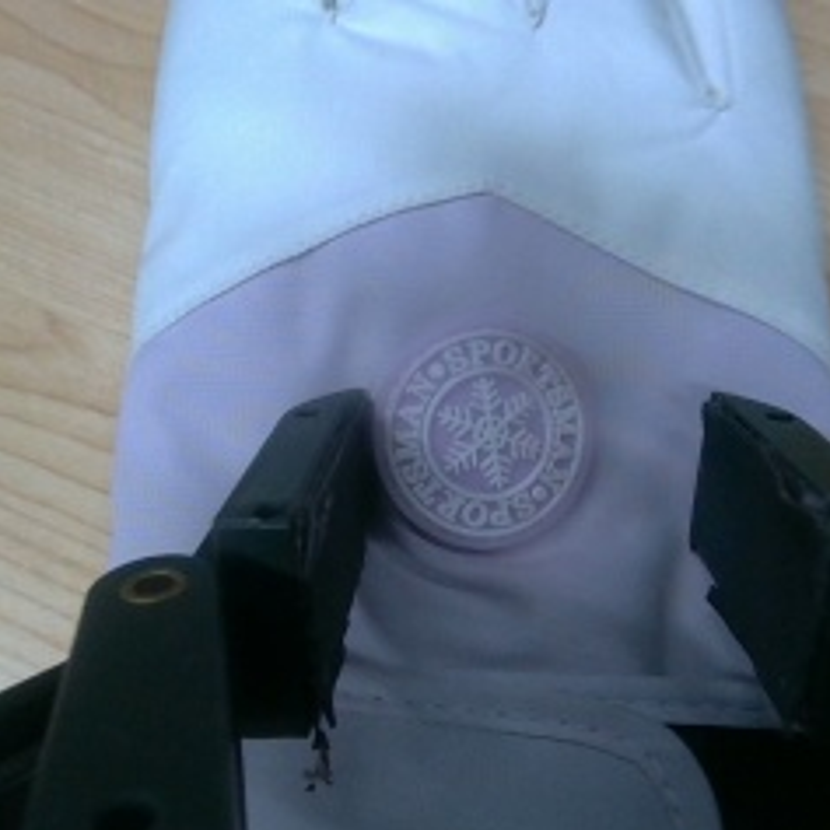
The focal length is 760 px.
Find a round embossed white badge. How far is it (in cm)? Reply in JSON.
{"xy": [481, 446], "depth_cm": 9.8}
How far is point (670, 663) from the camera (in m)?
0.096
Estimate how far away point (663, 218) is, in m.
0.108
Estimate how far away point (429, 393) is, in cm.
10.0
